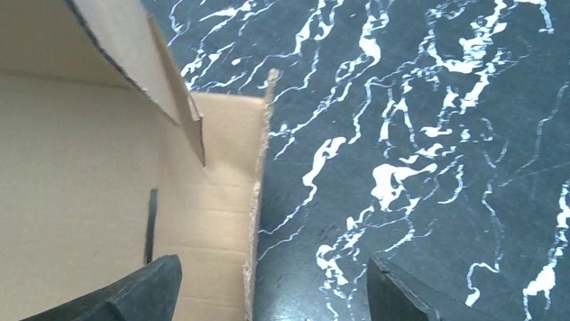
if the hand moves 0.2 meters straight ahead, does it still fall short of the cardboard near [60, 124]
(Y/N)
N.
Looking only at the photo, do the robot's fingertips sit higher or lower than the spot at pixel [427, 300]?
Higher.
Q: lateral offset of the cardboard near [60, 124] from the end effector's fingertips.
Left by 5.0 inches.
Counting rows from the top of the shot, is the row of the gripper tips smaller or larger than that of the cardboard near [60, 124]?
Larger.
